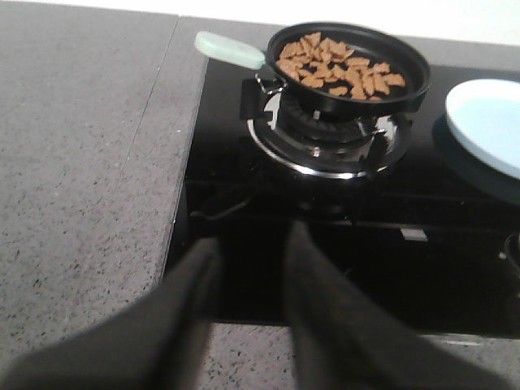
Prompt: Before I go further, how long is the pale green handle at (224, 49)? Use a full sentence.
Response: The physical length of the pale green handle at (224, 49) comes to roughly 6.3 centimeters.

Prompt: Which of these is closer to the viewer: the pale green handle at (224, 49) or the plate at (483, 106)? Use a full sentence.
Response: From the camera's viewpoint, the closer of the pale green handle at (224, 49) and the plate at (483, 106) is the pale green handle.

